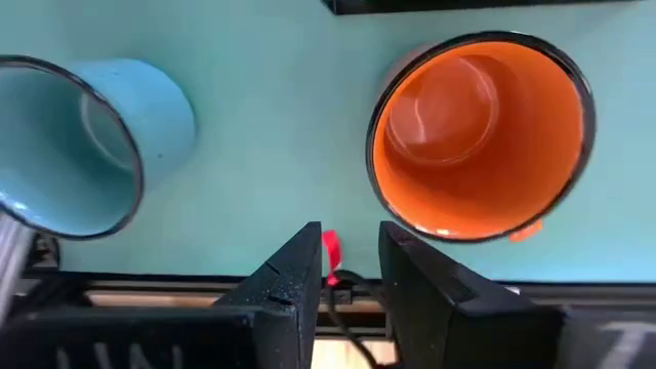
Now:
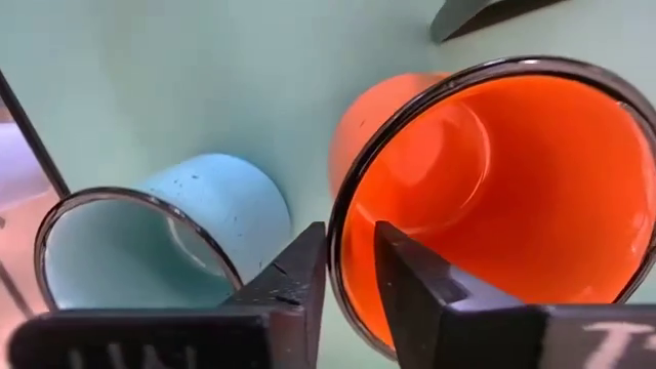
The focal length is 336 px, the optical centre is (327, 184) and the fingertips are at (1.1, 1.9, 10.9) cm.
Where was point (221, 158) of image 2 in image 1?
[145, 66]
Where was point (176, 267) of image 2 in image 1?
[83, 150]
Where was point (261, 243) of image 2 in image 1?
[167, 142]
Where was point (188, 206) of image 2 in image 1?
[108, 93]
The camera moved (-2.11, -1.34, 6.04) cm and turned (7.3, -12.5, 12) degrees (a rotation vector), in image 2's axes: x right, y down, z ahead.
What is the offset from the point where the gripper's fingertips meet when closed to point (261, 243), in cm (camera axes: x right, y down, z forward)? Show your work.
In image 1: (167, 142)
Lens distortion: small
Without the rotation = (167, 142) rotated by (-7.3, 12.5, -12) degrees = (249, 211)
Shift in y = 211 - 243 = -32 px
Pixels from centre = 211 - 184 = 27 px
Depth = (focal length * move down - pixels from centre * move ahead) / shift = (336 * (-1.34) - 27 * 6.04) / (-32) = (-450.24 - 163.08) / (-32) = -613.32 / (-32) = 19.2 cm
Right of the camera = (x - centre x) * depth / focal length = (261 - 327) * 19.2 / 336 = -3.8 cm
Down from the camera = (y - centre y) * depth / focal length = (243 - 184) * 19.2 / 336 = 3.4 cm
From the fingertips = (right, down, depth) - fingertips = (-3.8, 3.4, 19.2) - (1.1, 1.9, 10.9) = (-4.9, 1.5, 8.3) cm
Would closing now pinch that exact spot? no
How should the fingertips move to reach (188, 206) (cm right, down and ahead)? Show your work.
In image 1: (108, 93)
Lens distortion: small
Without the rotation = (108, 93) rotated by (-7.3, 12.5, -12) degrees = (195, 179)
Shift in y = 179 - 206 = -27 px
Pixels from centre = 179 - 184 = -5 px
Depth = (focal length * move down - pixels from centre * move ahead) / shift = (336 * (-1.34) - (-5) * 6.04) / (-27) = (-450.24 - (-30.2)) / (-27) = -420.04 / (-27) = 15.6 cm
Right of the camera = (x - centre x) * depth / focal length = (188 - 327) * 15.6 / 336 = -6.5 cm
Down from the camera = (y - centre y) * depth / focal length = (206 - 184) * 15.6 / 336 = 1.0 cm
From the fingertips = (right, down, depth) - fingertips = (-6.5, 1.0, 15.6) - (1.1, 1.9, 10.9) = (-7.6, -0.9, 4.7) cm
Would closing now pinch that exact spot? no
